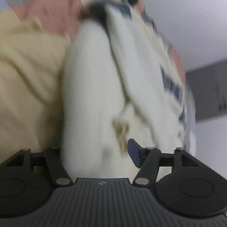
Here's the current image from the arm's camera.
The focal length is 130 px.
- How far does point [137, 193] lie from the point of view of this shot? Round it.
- 5 centimeters
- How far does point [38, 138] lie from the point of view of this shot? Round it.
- 13 centimeters
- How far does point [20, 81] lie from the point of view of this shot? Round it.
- 12 centimeters
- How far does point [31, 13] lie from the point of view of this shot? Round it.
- 14 centimeters
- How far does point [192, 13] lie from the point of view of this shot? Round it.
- 107 centimeters
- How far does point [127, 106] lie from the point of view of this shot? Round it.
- 24 centimeters
